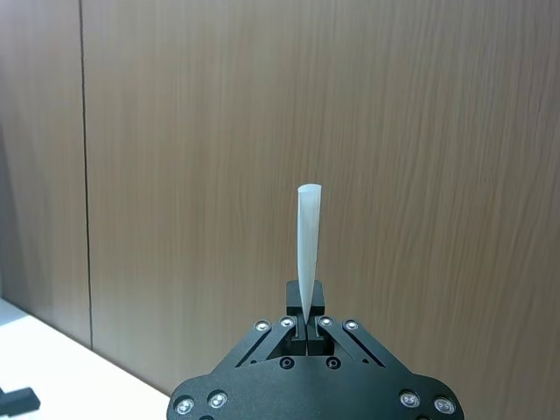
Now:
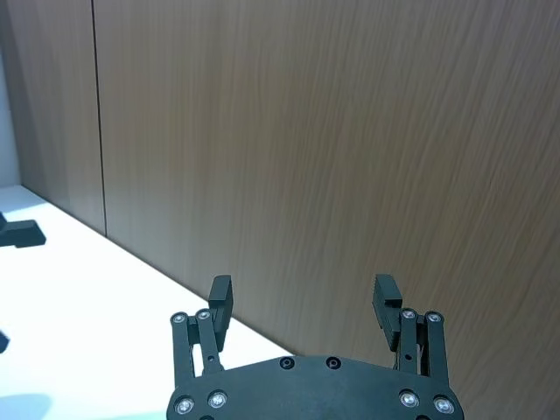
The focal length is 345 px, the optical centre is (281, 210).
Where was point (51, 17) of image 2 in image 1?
[44, 146]
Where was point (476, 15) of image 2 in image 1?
[415, 153]
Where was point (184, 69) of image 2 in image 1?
[169, 191]
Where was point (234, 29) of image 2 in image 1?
[213, 159]
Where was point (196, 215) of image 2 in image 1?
[185, 325]
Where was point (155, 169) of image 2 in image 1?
[143, 281]
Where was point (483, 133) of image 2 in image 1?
[439, 246]
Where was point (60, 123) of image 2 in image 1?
[48, 238]
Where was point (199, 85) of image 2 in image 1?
[184, 205]
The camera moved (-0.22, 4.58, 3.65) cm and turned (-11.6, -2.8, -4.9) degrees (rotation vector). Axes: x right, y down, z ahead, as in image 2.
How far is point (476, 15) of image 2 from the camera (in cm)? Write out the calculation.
Same point in image 1: (415, 153)
Lens distortion: small
Without the rotation = (415, 153) rotated by (11.6, 2.8, 4.9) degrees = (451, 89)
Disparity in y = 89 − 15 = 74 px
Pixels from centre = 89 − 210 = -121 px
Depth = (focal length × move down − pixels from centre × move ahead) / disparity = (345 × 4.58 − (-121) × 3.65) / 74 = (1580.1 − (-441.65)) / 74 = 2021.75 / 74 = 27.3 cm
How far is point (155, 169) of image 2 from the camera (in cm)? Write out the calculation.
Same point in image 1: (143, 281)
Lens distortion: small
Without the rotation = (143, 281) rotated by (11.6, 2.8, 4.9) degrees = (162, 199)
Disparity in y = 199 − 169 = 30 px
Pixels from centre = 199 − 210 = -11 px
Depth = (focal length × move down − pixels from centre × move ahead) / disparity = (345 × 4.58 − (-11) × 3.65) / 30 = (1580.1 − (-40.15)) / 30 = 1620.25 / 30 = 54.0 cm
